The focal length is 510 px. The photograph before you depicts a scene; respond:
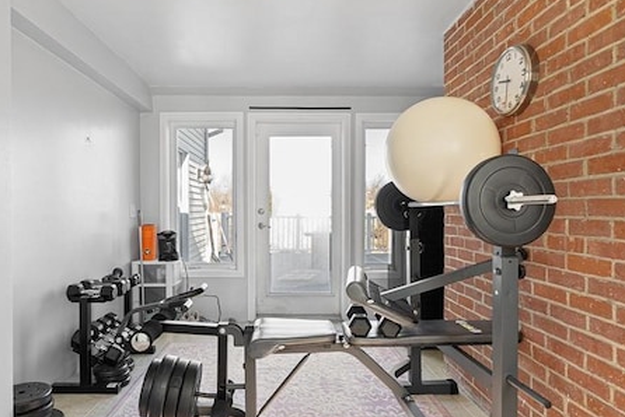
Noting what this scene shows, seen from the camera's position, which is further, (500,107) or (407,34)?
(407,34)

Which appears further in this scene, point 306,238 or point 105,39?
point 306,238

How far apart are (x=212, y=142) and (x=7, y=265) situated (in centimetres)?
328

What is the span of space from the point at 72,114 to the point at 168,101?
1844 mm

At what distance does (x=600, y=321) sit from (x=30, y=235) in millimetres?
2846

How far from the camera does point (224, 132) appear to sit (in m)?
5.37

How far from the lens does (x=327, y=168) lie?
212 inches

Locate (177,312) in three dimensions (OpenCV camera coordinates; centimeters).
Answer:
(-72, 56, 269)

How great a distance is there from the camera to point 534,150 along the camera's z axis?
2431 mm

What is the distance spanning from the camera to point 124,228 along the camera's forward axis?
4.63 metres

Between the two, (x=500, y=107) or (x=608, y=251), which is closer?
(x=608, y=251)

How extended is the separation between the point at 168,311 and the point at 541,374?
182 cm

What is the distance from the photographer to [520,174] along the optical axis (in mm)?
1914

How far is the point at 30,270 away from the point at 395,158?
216 cm

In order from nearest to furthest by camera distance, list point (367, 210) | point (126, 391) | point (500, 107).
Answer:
1. point (500, 107)
2. point (126, 391)
3. point (367, 210)

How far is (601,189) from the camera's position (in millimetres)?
1924

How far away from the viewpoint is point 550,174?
2.29m

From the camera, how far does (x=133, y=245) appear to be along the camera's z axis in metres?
4.90

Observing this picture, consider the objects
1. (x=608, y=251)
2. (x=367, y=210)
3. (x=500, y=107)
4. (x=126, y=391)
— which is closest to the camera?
(x=608, y=251)

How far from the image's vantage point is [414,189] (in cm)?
268

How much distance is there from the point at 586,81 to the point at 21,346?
3076mm

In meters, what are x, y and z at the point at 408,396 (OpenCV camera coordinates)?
(0.44, 0.86, 2.36)

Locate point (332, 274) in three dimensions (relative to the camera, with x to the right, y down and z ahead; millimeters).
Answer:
(207, 702, 5395)
